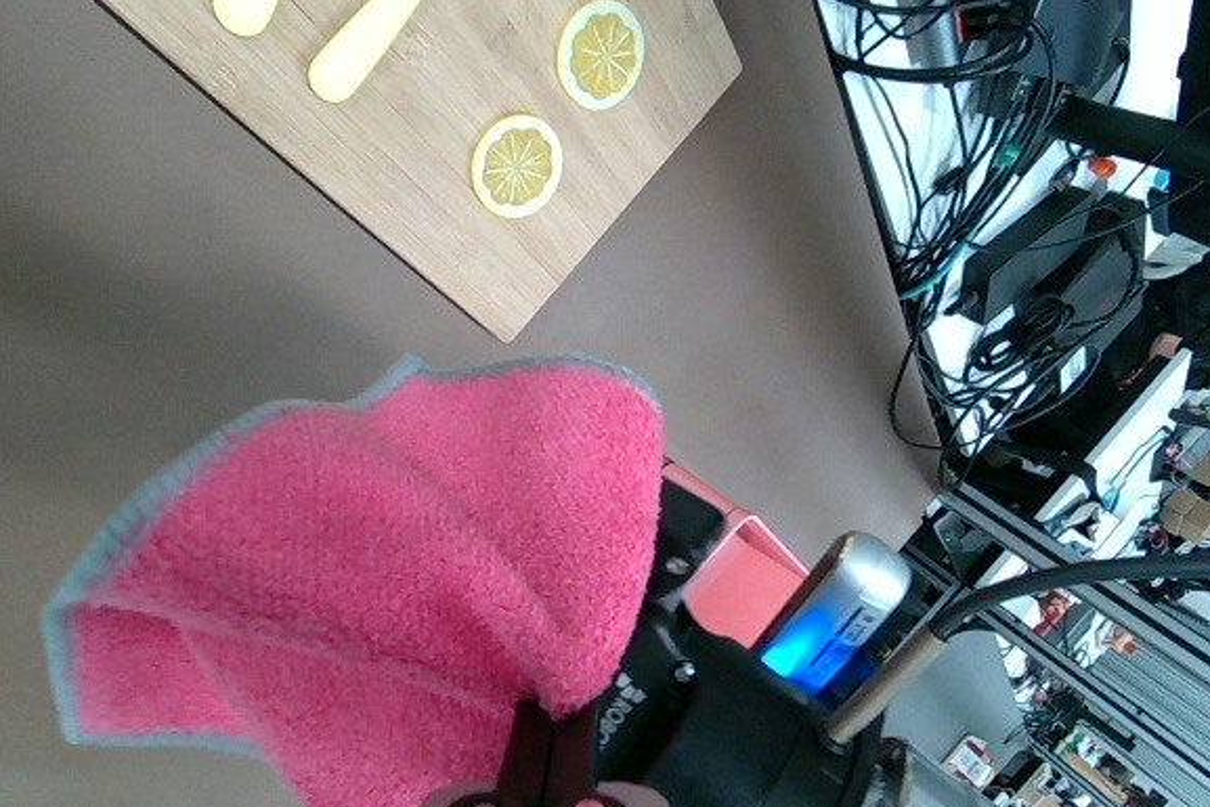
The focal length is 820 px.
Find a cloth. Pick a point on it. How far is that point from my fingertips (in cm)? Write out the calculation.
Where the fingertips would meet: pixel (555, 750), depth ≈ 16.4 cm
Cloth: pixel (336, 596), depth ≈ 16.5 cm
Ahead = object depth − fingertip depth = 16.5 − 16.4 = 0.1 cm
Right of the fingertips ≈ -4.5 cm
Down from the fingertips ≈ -3.1 cm
Straight-line distance = √(ahead² + right² + down²) = √(0.1² + (-4.5)² + (-3.1)²) = 5.5 cm
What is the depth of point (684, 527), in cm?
22.8
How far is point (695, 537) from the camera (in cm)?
22.6
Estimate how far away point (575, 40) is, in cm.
45.5
